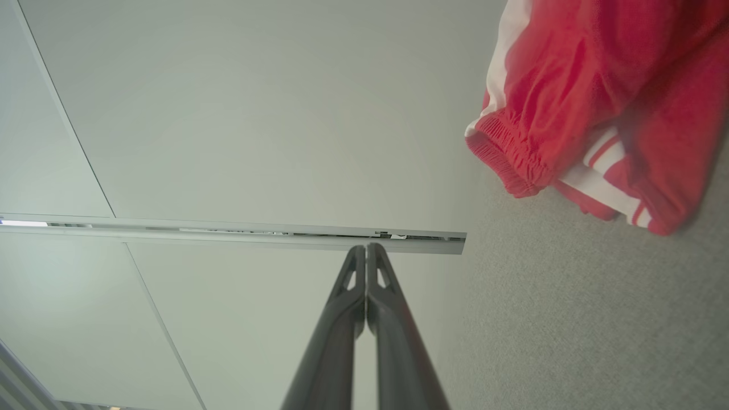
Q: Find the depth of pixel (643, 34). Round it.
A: 11 cm
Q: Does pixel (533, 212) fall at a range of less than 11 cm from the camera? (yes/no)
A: no
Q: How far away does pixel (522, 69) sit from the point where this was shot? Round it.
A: 20 cm
